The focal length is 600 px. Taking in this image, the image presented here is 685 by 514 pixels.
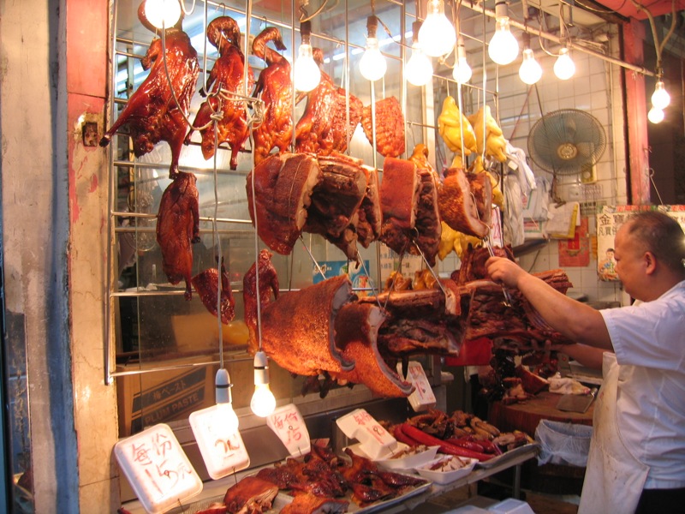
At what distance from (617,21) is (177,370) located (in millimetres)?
7108

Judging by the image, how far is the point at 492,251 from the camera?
3.82 metres

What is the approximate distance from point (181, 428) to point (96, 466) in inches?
23.4

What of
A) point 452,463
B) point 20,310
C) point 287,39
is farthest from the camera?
point 287,39

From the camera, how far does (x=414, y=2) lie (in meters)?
5.38

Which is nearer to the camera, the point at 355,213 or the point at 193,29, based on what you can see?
the point at 355,213

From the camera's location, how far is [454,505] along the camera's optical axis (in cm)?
428

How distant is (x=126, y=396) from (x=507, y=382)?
357 centimetres

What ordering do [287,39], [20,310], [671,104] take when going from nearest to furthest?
1. [20,310]
2. [287,39]
3. [671,104]

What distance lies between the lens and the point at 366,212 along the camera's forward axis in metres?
3.06

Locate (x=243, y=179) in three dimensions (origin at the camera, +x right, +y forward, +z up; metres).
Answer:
(-0.71, 4.32, 0.56)

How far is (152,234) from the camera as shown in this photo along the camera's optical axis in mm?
3676

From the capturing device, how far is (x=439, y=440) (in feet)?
13.3

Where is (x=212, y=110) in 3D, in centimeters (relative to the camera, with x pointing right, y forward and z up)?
(-64, 296, 72)

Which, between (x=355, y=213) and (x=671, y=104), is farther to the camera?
(x=671, y=104)

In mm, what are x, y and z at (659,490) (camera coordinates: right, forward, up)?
(1694, 3211, -1246)

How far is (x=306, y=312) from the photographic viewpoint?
2838mm

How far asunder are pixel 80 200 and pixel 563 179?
6929 mm

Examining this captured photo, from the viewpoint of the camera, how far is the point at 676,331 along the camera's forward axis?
3061mm

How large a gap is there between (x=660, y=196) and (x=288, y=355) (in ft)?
23.6

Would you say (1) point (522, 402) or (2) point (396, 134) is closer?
(2) point (396, 134)

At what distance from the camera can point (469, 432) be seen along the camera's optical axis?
4.35 metres

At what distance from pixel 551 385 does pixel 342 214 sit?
13.1 ft
